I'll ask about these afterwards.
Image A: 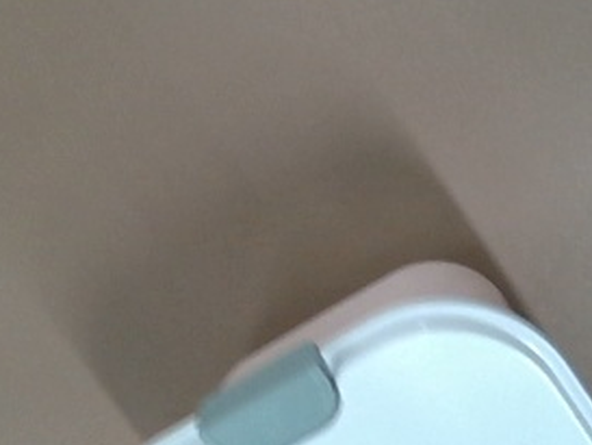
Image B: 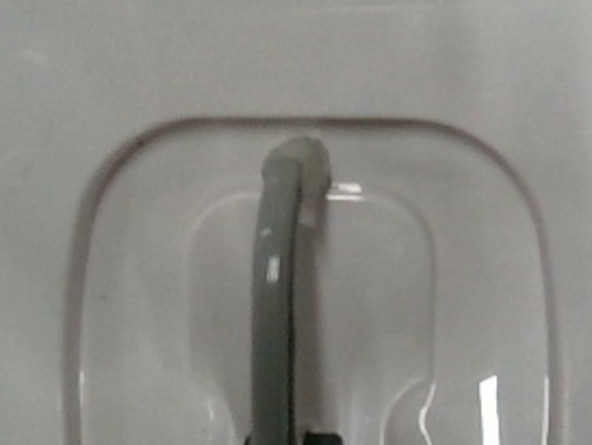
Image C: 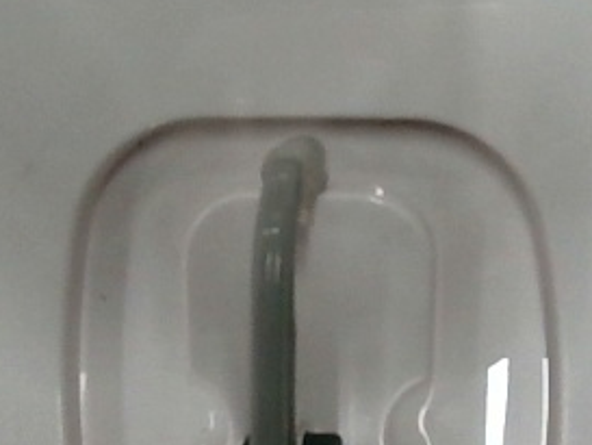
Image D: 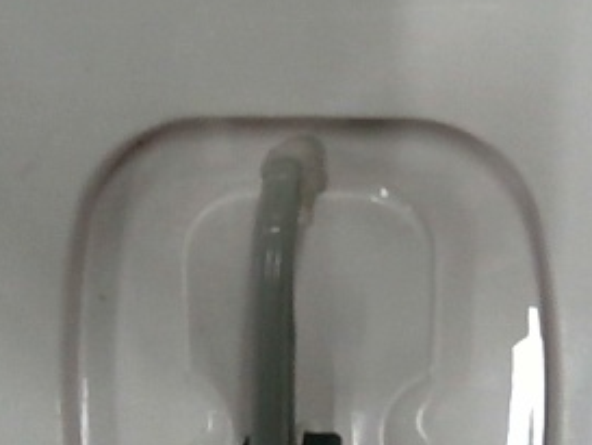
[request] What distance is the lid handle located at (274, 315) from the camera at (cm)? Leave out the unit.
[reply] 16.1
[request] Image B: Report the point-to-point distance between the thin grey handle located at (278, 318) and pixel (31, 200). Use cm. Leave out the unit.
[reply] 12.0
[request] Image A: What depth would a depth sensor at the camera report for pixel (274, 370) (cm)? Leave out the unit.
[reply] 36.5
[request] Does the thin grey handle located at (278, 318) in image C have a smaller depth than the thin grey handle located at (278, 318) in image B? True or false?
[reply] true
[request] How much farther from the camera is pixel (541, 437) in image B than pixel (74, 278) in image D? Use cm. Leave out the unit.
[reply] 18.4
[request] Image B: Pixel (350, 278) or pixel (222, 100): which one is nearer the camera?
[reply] pixel (222, 100)
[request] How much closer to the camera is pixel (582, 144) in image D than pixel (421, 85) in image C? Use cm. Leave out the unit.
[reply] 5.5
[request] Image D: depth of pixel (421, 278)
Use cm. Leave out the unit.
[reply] 17.1
